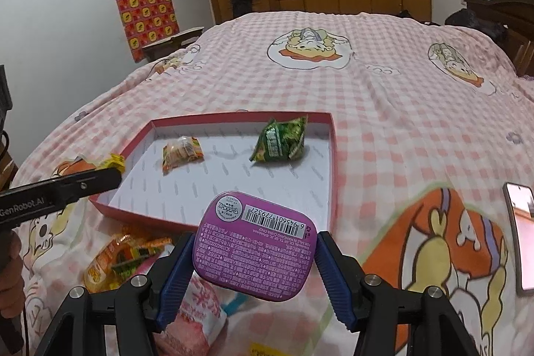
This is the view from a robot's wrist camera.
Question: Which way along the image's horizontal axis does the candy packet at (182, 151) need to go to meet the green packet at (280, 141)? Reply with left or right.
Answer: right

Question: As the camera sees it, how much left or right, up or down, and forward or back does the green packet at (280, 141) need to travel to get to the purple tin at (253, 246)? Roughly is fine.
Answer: left by 3 centimeters; down by 7 centimeters; back by 14 centimeters

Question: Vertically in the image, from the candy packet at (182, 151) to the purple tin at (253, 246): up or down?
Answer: down

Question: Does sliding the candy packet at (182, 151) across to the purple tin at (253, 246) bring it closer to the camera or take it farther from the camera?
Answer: closer

